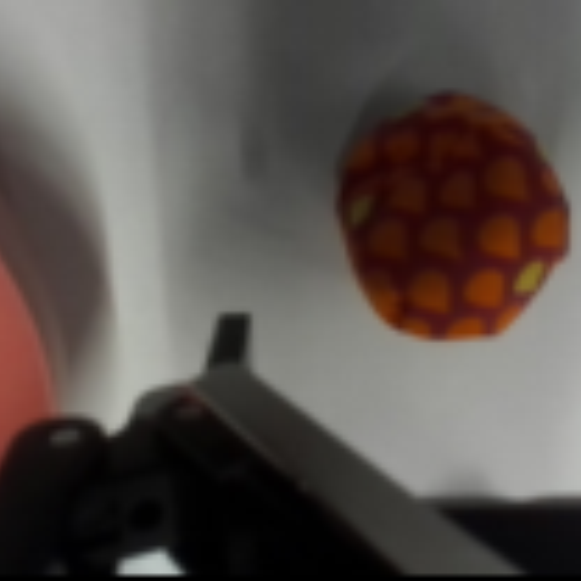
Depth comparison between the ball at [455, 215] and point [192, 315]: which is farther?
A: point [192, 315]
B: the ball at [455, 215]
A: point [192, 315]
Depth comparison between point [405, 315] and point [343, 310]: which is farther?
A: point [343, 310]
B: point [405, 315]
A: point [343, 310]
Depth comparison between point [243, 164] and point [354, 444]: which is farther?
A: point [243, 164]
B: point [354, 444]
B: point [354, 444]
